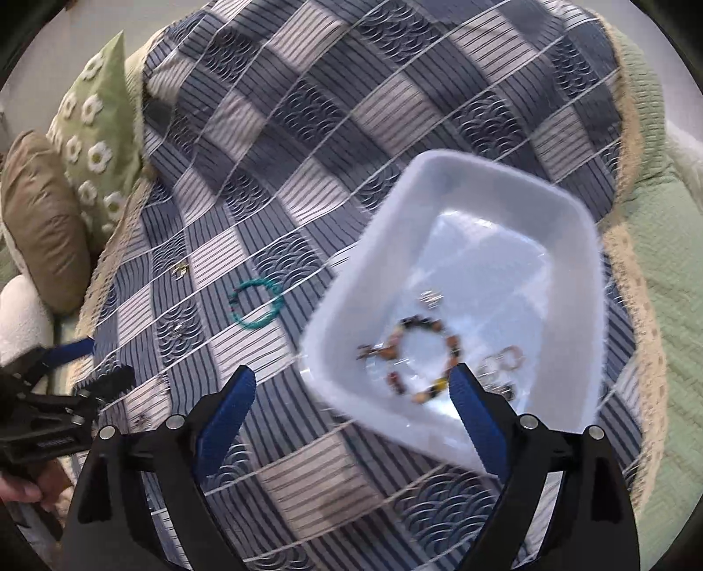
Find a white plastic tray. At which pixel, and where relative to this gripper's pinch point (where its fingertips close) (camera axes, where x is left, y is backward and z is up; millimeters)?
[567,245], offset (-236, -92, 87)

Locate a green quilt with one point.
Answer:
(659, 272)

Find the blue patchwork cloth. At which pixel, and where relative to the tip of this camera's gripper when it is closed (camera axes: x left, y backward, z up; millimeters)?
[308,131], offset (50, -149, 227)

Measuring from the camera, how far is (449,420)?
191 millimetres

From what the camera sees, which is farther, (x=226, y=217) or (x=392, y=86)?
(x=226, y=217)

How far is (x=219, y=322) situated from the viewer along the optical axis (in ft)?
0.87

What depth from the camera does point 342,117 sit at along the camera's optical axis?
0.26 meters

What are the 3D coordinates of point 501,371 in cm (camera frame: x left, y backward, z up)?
(-13.2, -20.2, -6.9)

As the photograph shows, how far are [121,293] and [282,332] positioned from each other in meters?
0.30

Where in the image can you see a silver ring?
(512,356)

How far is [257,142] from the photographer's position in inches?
11.64

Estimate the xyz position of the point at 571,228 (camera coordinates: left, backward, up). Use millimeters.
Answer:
(-239, -212, 68)

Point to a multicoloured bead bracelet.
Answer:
[422,356]

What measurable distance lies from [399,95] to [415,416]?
30.9cm

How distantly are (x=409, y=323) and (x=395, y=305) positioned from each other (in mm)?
23

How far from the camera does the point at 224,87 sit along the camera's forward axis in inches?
9.59

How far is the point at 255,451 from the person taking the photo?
0.19 m

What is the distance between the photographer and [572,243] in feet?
0.69

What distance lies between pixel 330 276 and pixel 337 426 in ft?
0.48

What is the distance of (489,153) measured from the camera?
245 millimetres

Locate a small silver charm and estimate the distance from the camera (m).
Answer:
(431,298), 0.248 m

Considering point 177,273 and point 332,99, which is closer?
point 332,99
